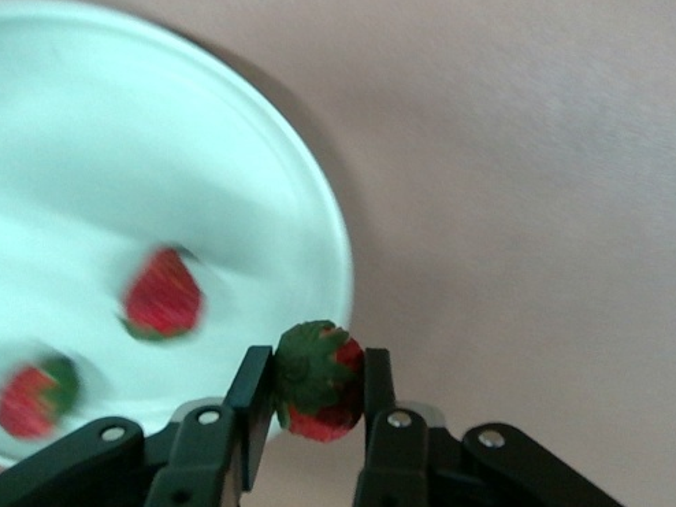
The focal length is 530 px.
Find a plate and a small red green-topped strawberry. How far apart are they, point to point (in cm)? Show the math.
Plate: pixel (80, 140), depth ≈ 19.6 cm
Small red green-topped strawberry: pixel (40, 391), depth ≈ 21.5 cm
Offset in the image plane ≈ 10.4 cm
Depth offset = 21.5 − 19.6 = 1.9 cm
Straight-line distance = √(offset in the image plane² + depth offset²) = √(10.4² + 1.9²) = 10.6 cm
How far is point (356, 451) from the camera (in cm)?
27.2
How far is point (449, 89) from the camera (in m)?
0.20
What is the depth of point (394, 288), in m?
0.23
